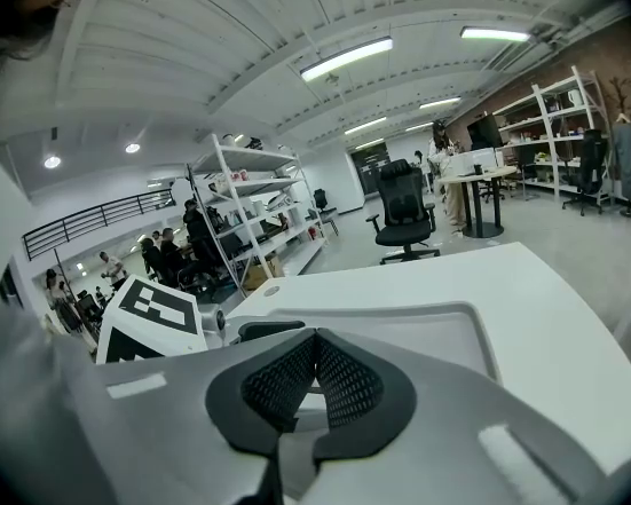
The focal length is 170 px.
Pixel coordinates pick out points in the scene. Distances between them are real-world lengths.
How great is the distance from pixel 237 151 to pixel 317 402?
1.628 meters

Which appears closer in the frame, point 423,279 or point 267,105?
point 423,279

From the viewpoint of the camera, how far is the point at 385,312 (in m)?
0.186

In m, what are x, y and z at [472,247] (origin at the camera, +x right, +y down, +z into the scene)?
(1.226, -0.032, 1.068)

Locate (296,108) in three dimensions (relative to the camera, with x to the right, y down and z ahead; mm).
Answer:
(-305, -2151, 2124)

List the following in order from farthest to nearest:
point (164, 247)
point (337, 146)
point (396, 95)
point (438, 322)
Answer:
point (337, 146) > point (396, 95) > point (164, 247) > point (438, 322)

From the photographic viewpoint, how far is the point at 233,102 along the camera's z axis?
148.3 centimetres

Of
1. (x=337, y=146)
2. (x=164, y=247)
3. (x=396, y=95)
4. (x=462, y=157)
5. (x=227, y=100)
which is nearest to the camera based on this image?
(x=462, y=157)

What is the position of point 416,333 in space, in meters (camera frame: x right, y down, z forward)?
(0.099, 0.081, 0.146)

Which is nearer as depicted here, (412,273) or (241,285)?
(412,273)

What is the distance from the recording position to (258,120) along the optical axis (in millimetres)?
2108

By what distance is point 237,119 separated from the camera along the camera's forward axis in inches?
69.73

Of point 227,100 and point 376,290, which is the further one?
point 227,100

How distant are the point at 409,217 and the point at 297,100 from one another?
7.200 ft

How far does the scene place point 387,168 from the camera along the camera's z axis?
46.98 inches

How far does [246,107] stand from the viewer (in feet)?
5.547

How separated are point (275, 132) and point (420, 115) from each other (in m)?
3.356

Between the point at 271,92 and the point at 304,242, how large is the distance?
209.1cm

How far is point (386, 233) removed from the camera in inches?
45.84

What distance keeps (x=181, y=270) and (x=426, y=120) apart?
523.8cm

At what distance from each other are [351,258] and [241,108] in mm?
2258

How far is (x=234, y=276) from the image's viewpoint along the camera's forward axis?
147.3 centimetres

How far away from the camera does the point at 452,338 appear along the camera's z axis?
0.399 feet
